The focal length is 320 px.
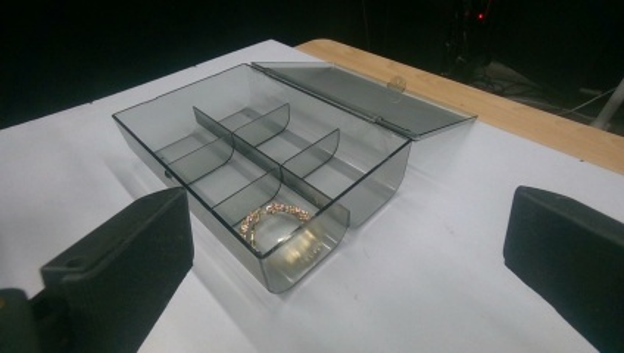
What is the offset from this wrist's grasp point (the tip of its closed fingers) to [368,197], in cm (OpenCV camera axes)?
(2.6, 0.7, 8.5)

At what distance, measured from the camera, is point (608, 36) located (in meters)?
1.280

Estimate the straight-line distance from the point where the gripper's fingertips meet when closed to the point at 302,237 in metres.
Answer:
0.054

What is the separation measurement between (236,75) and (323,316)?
9.04 inches

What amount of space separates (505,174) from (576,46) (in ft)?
5.326

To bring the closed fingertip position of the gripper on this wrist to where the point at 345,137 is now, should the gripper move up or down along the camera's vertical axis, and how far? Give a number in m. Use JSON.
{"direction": "up", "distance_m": 0.037}

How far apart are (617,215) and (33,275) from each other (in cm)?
37.5

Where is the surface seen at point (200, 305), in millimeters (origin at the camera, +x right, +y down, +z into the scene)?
(-61, 71, 175)

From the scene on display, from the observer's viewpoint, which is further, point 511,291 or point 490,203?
point 490,203

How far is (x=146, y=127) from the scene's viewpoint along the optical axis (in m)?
0.263

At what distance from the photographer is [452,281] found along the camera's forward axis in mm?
181

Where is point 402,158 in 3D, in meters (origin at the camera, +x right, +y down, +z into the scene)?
(0.059, -0.012, 0.207)

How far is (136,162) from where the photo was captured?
27.2cm

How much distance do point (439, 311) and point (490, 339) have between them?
0.026 metres

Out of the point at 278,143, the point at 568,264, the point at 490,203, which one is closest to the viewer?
the point at 568,264

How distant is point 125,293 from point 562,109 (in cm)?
194.7

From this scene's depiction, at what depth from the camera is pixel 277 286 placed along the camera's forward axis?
0.545 ft

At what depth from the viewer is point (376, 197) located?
20.7 centimetres

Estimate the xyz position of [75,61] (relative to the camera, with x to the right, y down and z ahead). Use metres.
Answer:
(-0.297, -0.145, 0.400)

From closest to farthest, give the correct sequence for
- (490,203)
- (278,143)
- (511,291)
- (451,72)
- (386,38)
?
(511,291) < (490,203) < (278,143) < (386,38) < (451,72)

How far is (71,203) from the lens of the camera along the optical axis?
0.237 meters

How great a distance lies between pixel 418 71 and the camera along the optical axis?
17.18 inches

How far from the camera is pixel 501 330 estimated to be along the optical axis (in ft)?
0.527

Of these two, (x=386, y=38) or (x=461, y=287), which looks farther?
(x=386, y=38)

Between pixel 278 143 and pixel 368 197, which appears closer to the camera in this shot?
pixel 368 197

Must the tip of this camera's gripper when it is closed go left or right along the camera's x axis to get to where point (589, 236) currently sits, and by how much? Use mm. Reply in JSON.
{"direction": "right", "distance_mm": 49}
